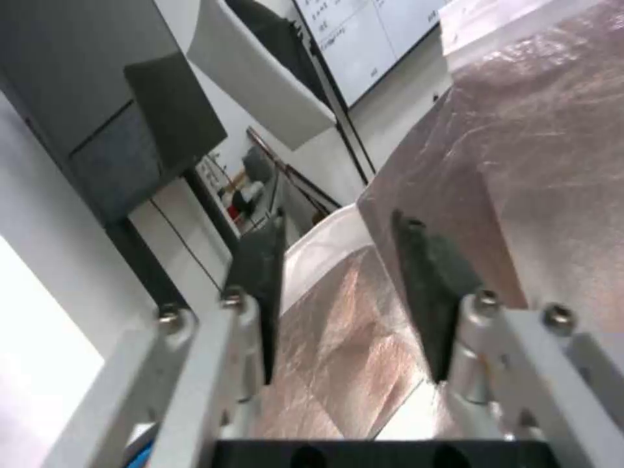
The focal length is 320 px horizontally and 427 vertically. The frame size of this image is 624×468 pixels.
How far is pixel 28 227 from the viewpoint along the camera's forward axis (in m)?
0.641

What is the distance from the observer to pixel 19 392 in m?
0.679

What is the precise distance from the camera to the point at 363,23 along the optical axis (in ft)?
7.987

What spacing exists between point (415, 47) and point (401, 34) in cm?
15.5

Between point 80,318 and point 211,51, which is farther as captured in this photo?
point 211,51

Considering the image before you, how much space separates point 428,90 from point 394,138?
0.413 m

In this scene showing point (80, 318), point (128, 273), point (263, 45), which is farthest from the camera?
point (263, 45)

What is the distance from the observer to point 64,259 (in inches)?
26.87

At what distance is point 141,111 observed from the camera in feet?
2.605

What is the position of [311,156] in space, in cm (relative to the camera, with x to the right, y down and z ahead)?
(-1.7, -54.1, 279.6)

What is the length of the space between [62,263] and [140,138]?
26.9 centimetres

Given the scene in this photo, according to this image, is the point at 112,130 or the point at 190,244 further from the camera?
the point at 190,244

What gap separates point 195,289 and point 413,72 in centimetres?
234.0

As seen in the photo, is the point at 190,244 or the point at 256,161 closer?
the point at 190,244

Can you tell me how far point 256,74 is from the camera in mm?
1430

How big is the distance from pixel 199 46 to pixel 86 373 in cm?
121.5

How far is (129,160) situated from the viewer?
2.362 ft

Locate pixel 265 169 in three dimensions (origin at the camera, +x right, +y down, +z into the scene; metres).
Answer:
(-0.368, -0.402, 2.469)

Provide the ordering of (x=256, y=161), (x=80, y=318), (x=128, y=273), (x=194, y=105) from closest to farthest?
(x=80, y=318)
(x=128, y=273)
(x=194, y=105)
(x=256, y=161)

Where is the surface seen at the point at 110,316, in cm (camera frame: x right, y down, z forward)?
(-47.0, 13.5, 73.3)

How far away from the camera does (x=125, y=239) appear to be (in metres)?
0.700

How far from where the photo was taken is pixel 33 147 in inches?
27.99

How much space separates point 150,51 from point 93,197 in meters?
0.501
